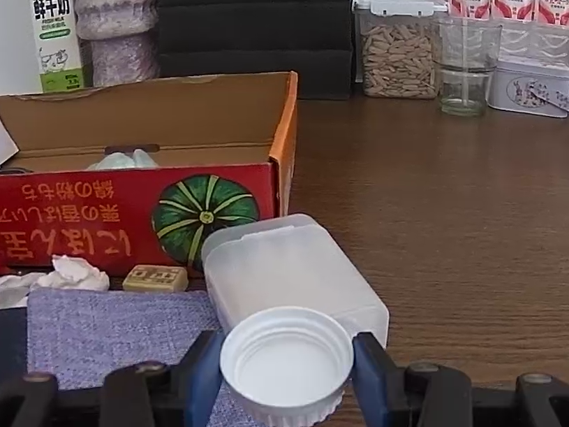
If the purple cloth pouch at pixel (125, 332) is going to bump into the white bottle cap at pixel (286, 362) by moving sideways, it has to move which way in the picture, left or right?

right

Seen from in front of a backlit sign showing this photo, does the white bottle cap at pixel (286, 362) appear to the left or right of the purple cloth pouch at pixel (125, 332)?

right

